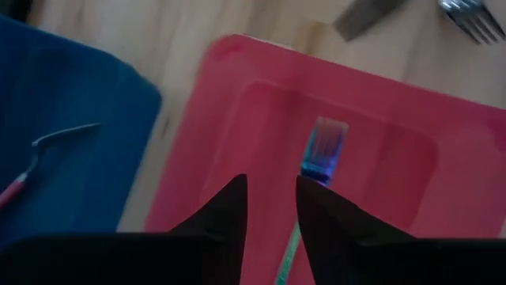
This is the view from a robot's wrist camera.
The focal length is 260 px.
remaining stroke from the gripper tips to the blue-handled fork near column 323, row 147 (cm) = 10.2
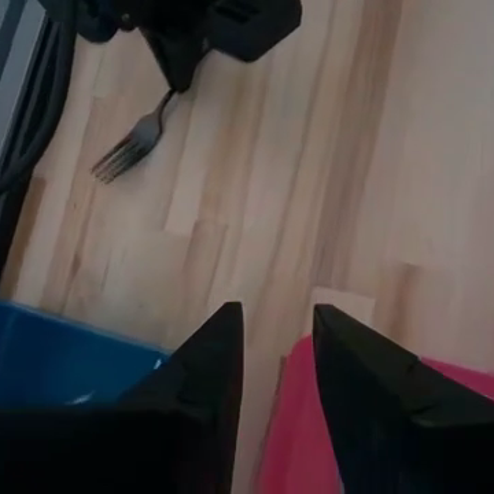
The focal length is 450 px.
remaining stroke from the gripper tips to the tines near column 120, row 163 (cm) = 26.3
